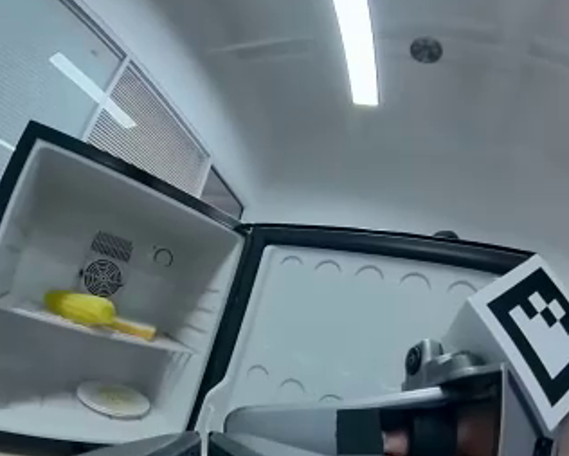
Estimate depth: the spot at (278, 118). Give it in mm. 3235 mm.
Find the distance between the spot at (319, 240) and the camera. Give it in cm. 42 cm.
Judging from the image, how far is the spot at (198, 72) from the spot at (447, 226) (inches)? 104 in.
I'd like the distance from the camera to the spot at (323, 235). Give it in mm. 419 mm.
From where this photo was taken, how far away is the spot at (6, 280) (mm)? 283 mm.
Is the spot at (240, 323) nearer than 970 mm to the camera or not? Yes.
